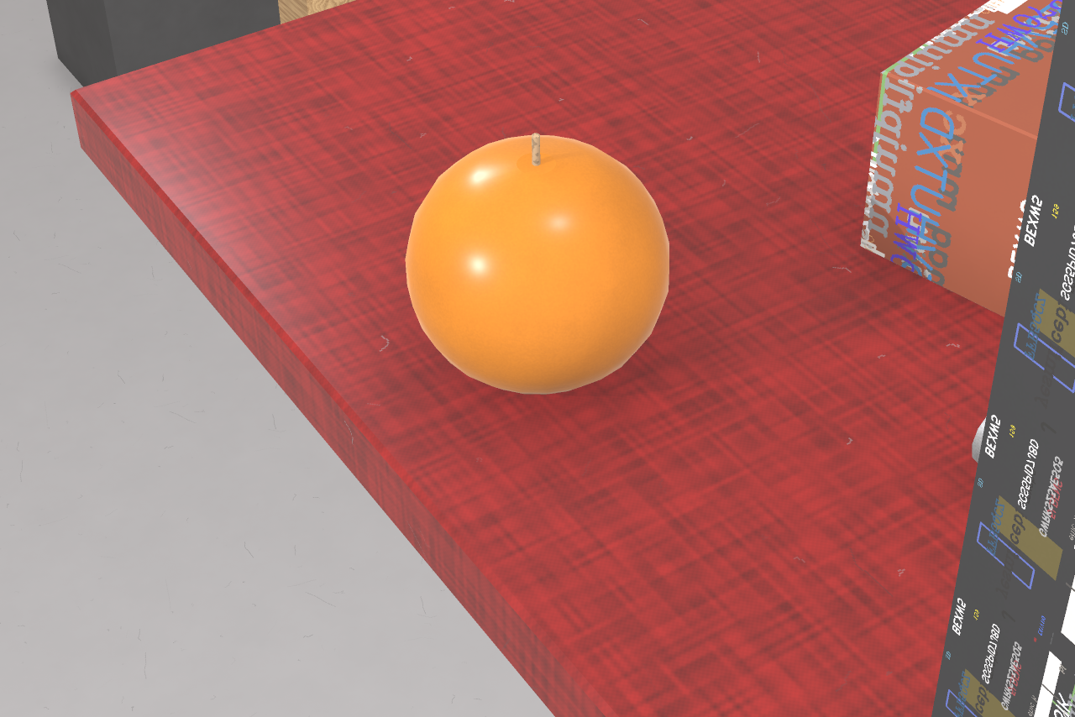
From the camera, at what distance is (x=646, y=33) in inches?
31.08

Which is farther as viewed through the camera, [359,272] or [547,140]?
[359,272]

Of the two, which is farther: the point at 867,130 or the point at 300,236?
the point at 867,130

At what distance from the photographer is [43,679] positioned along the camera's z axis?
1.75m

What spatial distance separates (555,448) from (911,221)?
0.502 ft

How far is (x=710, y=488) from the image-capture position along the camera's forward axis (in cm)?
58.1

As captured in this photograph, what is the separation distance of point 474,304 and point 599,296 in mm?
37

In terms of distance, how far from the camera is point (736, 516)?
1.876 ft

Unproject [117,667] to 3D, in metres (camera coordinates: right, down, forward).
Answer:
(-0.386, 0.285, 1.754)

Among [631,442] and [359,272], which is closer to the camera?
[631,442]

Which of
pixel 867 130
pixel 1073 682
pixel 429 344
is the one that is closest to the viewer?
pixel 1073 682

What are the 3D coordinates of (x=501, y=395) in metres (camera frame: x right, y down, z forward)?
(-0.012, 0.012, 0.616)

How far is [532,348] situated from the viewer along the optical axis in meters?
0.57

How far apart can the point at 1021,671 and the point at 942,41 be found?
0.941ft

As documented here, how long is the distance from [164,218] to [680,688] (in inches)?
11.72

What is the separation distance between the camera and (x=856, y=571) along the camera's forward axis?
0.55m

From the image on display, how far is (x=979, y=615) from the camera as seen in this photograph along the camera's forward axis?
0.42 m

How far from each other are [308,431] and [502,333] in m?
1.45

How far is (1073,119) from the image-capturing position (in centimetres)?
33.9

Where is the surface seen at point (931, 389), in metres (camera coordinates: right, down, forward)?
(0.127, 0.010, 0.615)

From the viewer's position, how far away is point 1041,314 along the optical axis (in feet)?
1.20

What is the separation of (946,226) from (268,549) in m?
1.31

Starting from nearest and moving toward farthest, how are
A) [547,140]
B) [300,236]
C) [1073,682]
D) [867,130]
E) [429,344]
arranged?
[1073,682], [547,140], [429,344], [300,236], [867,130]
